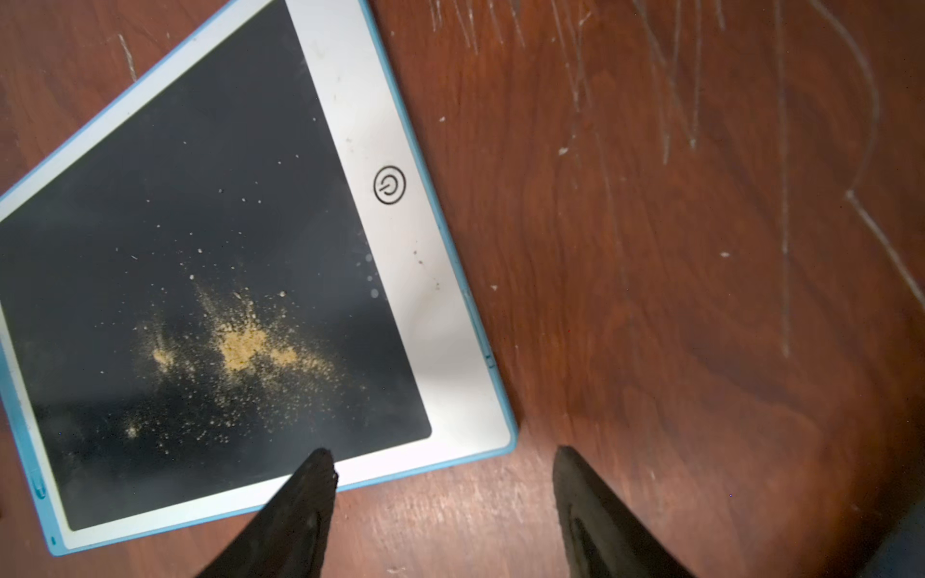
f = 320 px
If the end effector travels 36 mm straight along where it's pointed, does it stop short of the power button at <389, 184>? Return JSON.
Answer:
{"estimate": true}
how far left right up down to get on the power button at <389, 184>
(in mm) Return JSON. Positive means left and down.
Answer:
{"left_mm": 23, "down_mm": -65}
